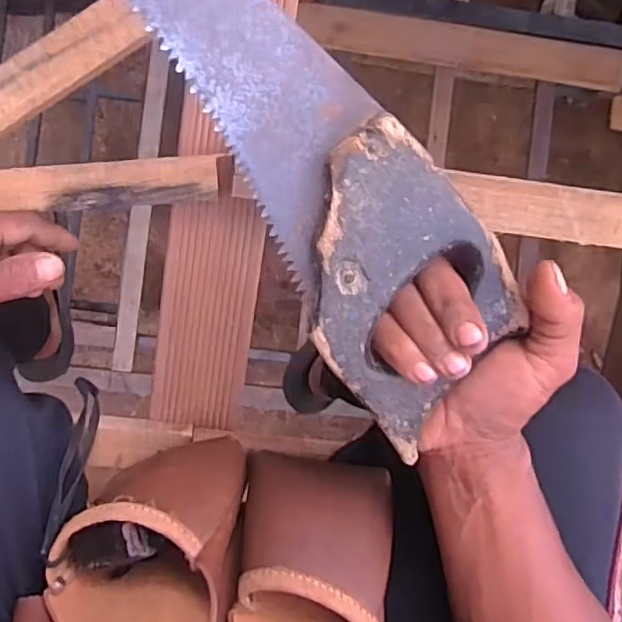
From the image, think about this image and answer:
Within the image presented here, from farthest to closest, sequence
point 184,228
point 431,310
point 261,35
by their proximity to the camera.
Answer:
point 184,228 > point 431,310 > point 261,35

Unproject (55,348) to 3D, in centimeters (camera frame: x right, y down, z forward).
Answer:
(-35.1, 4.9, 82.5)

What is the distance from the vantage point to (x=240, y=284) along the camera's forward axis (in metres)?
0.463

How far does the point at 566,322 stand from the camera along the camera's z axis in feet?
1.083

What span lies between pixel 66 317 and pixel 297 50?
0.659m

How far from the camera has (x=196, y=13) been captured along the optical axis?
294mm

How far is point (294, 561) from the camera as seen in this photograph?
36.8 centimetres

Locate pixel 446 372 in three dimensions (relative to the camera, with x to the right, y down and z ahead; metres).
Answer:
(0.066, 0.030, 0.335)

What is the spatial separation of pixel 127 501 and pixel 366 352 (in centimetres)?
16.8

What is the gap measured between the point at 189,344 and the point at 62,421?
0.347 feet

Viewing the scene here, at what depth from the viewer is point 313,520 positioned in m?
0.389

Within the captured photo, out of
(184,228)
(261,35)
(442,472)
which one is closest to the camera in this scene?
(261,35)

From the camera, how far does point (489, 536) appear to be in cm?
37.6

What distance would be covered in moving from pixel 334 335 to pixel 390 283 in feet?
0.129

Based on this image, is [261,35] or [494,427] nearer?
[261,35]

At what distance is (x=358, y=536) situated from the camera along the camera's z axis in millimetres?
396

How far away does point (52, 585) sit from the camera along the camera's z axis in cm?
37.9

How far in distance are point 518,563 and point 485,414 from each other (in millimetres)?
86

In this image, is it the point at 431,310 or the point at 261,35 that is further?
the point at 431,310

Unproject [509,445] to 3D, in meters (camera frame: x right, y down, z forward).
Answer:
(0.106, 0.072, 0.370)

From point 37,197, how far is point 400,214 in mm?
240

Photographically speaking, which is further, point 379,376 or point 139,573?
point 139,573

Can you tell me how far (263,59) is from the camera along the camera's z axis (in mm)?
303
